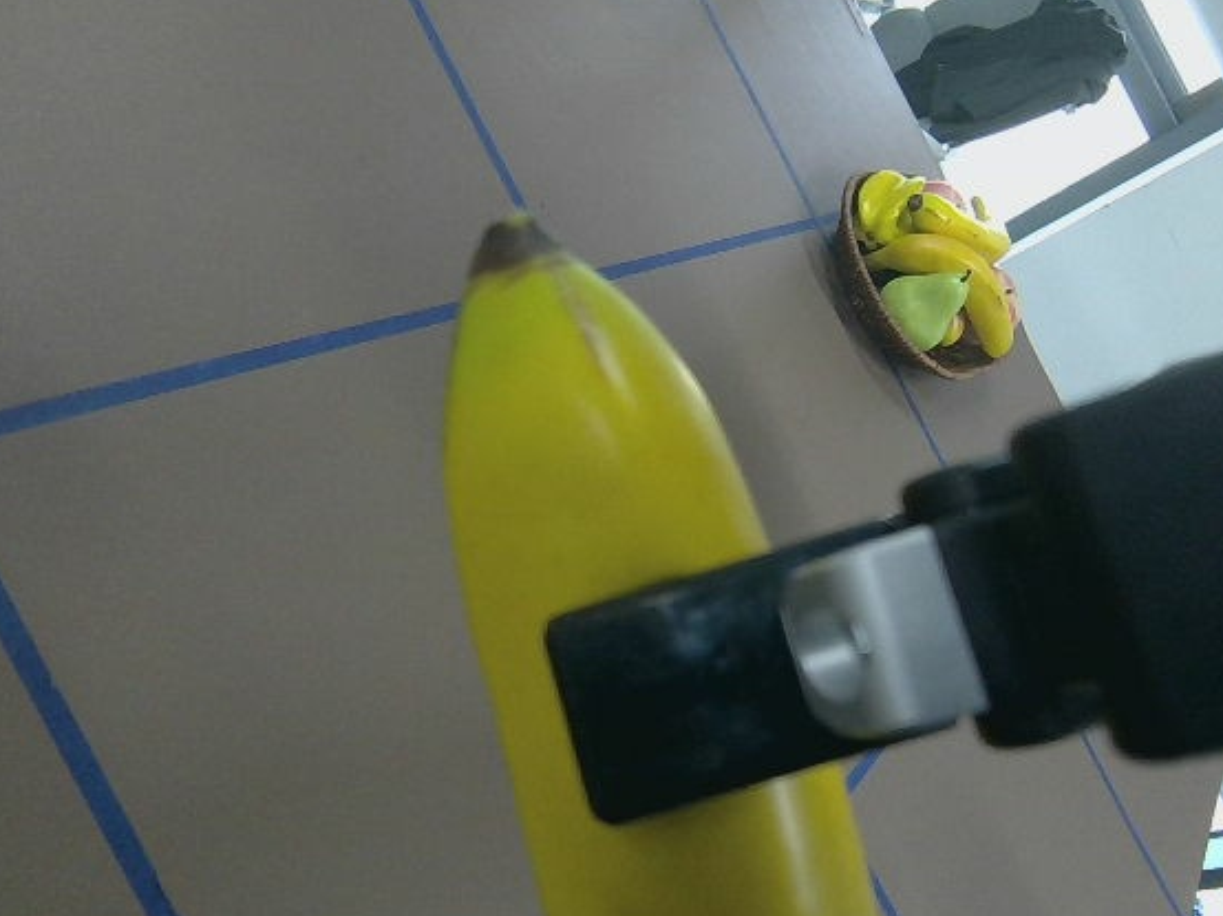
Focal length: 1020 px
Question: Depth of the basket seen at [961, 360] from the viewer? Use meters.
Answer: 1.053 m

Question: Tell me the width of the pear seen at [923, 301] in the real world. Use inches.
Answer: 2.6 in

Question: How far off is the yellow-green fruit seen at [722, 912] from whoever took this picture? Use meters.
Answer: 0.128 m

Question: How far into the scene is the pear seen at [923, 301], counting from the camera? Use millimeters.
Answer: 962 mm

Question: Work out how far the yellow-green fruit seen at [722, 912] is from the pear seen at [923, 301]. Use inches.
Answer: 35.5 in

